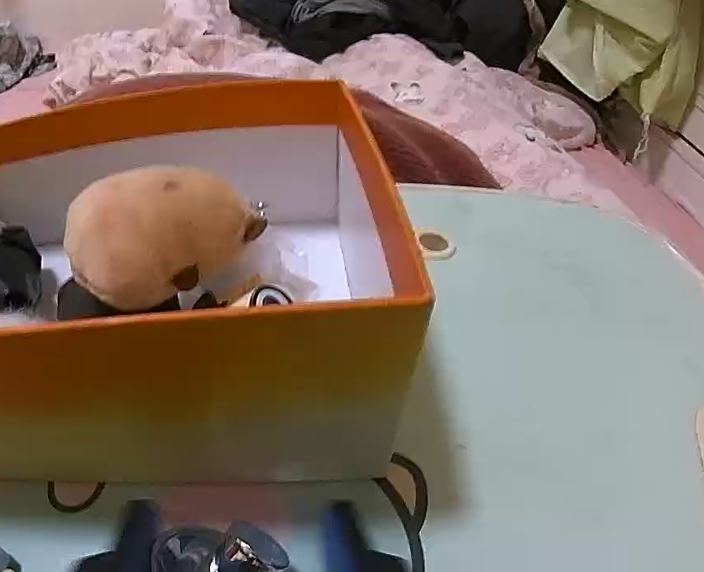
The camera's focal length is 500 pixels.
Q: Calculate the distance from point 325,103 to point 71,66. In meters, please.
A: 0.911 m.
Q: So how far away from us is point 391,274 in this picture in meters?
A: 0.118 m.
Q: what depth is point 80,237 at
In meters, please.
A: 0.118 m.
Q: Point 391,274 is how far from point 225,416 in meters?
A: 0.050 m.
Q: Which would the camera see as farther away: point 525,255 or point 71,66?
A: Point 71,66.
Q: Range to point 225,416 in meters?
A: 0.102 m.
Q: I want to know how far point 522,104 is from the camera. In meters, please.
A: 0.793 m.
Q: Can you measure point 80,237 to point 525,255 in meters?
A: 0.180 m.
